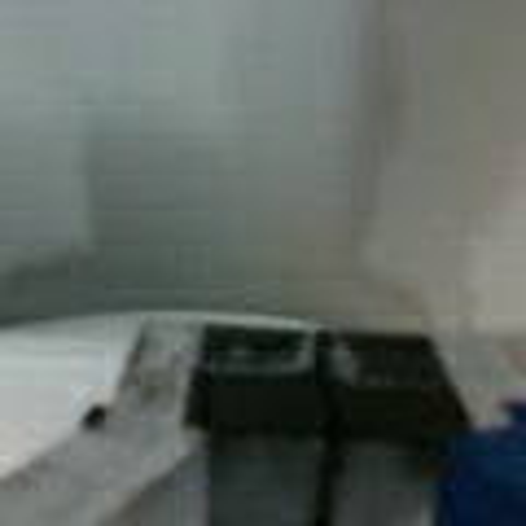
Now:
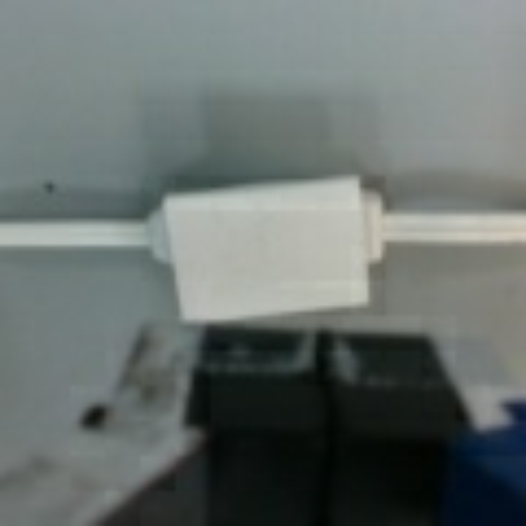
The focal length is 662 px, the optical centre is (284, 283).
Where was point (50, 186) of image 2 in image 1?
out of view
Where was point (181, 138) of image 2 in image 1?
[38, 205]
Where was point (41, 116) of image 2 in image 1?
out of view
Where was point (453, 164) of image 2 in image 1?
out of view
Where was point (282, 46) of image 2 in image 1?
[278, 44]
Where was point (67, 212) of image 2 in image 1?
out of view
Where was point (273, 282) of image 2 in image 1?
out of view
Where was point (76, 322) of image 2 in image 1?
out of view
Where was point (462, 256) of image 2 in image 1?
out of view
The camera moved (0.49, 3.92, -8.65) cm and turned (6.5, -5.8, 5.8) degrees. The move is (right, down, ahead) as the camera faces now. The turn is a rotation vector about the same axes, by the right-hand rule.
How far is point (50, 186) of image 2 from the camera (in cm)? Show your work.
Same point in image 1: out of view, so can't triangulate
Depth by eye ≈ 17.6 cm
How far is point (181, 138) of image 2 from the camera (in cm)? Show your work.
Same point in image 1: (38, 205)
Lens distortion: small
Without the rotation = (38, 205) rotated by (-6.5, 5.8, -5.8) degrees = (110, 303)
Parallax in y = 303 − 138 = 165 px
Pixels from centre = 303 − 283 = 20 px
Depth = (focal length × move down − pixels from centre × move ahead) ÷ parallax = (662 × 3.92 − 20 × (-8.65)) ÷ 165 = (2595.04 − (-173)) ÷ 165 = 2768.04 ÷ 165 = 16.8 cm
